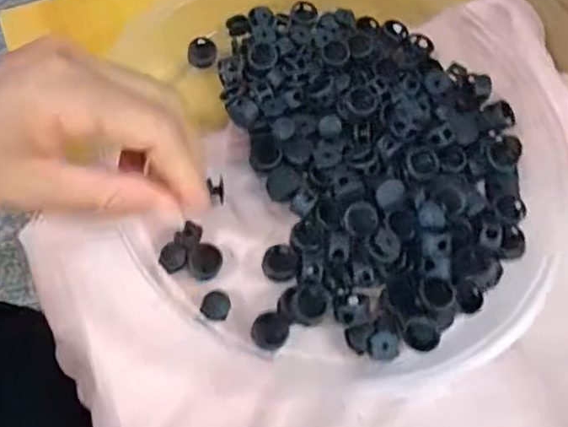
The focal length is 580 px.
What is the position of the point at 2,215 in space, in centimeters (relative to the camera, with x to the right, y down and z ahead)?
(-41.4, 0.1, 82.1)

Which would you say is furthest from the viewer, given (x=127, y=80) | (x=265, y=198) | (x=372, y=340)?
(x=265, y=198)

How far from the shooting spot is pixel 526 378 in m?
0.296

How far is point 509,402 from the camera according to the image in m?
0.294

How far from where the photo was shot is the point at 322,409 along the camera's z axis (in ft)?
0.926

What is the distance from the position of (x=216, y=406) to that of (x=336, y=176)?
121mm

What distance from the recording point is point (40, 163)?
204mm

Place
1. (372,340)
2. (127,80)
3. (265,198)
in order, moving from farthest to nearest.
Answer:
(265,198) > (372,340) > (127,80)

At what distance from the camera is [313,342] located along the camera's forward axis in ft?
0.957

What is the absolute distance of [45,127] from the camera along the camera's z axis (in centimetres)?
19.6

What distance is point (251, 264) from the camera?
0.302 m

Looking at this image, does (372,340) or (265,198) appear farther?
(265,198)

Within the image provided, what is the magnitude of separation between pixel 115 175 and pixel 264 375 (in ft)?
0.397

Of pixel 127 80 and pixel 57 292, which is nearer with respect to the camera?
pixel 127 80

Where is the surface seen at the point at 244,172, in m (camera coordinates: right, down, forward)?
(-0.022, -0.024, 0.316)

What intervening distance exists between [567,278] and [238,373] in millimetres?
168

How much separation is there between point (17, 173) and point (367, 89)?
0.188 metres

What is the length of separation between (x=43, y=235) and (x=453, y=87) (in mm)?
240

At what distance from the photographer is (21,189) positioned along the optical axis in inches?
8.19

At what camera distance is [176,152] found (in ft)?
0.735

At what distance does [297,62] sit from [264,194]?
3.10 inches

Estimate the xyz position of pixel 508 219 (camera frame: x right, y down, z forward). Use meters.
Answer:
(0.112, 0.001, 0.306)
